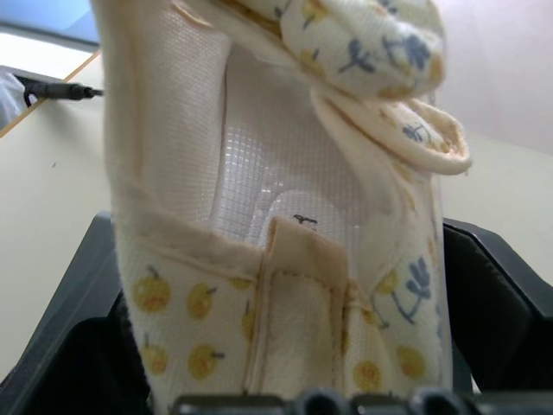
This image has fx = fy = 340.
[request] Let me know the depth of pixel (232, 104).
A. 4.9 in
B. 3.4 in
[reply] B. 3.4 in
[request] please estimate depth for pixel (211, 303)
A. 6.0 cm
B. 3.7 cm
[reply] A. 6.0 cm
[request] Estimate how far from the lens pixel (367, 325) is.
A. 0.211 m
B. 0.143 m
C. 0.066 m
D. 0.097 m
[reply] C. 0.066 m
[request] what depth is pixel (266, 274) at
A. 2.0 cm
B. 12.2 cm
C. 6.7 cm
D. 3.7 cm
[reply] C. 6.7 cm
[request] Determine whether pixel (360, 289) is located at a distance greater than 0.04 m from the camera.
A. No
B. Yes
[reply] B. Yes
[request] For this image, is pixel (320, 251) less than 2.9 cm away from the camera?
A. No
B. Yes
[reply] A. No
